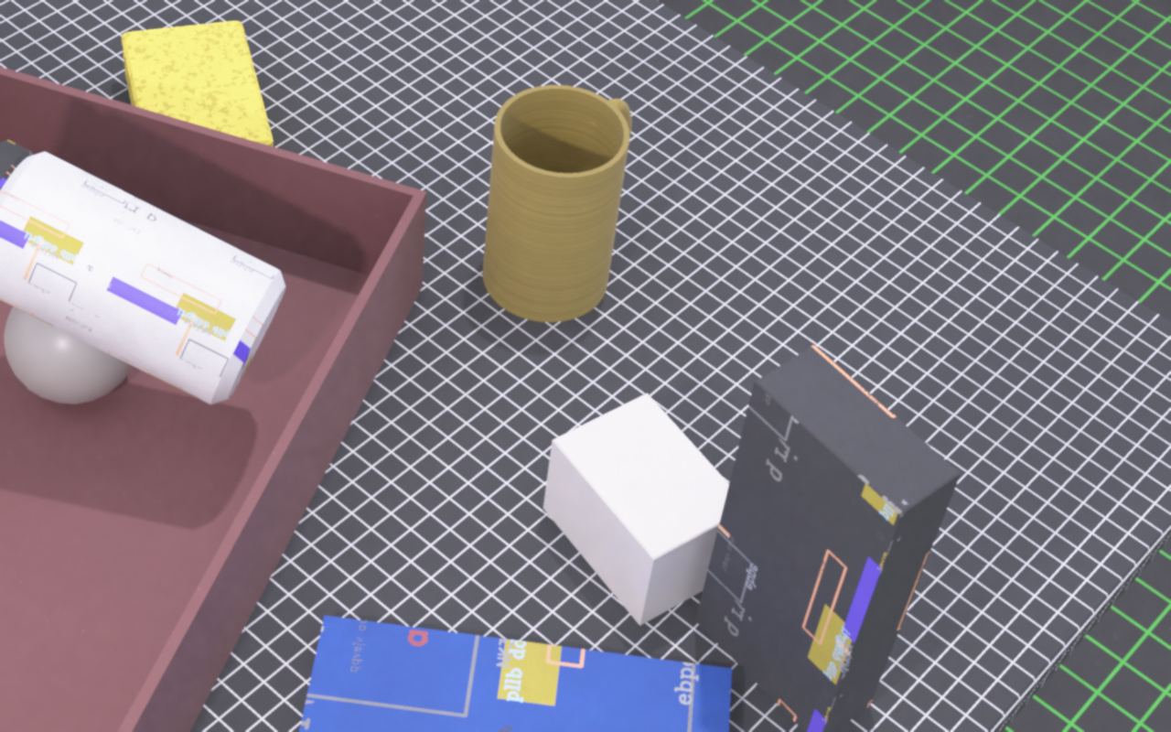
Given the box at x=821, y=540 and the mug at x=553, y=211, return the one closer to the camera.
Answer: box
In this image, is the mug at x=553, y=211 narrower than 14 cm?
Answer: Yes
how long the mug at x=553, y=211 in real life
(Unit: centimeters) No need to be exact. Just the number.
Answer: 13
